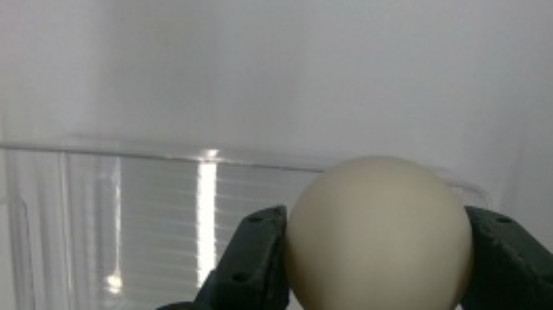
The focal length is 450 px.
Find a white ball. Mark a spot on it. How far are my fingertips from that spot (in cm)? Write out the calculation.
Where the fingertips would meet: pixel (373, 244), depth ≈ 11.4 cm
White ball: pixel (379, 248), depth ≈ 7.4 cm
Ahead = object depth − fingertip depth = 7.4 − 11.4 = -4.0 cm
Right of the fingertips ≈ -0.2 cm
Down from the fingertips ≈ -0.2 cm
Distance = √(ahead² + right² + down²) = √((-4.0)² + (-0.2)² + (-0.2)²) = 4.0 cm
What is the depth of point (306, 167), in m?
0.28
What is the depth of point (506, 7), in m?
0.25
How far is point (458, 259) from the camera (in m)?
0.08
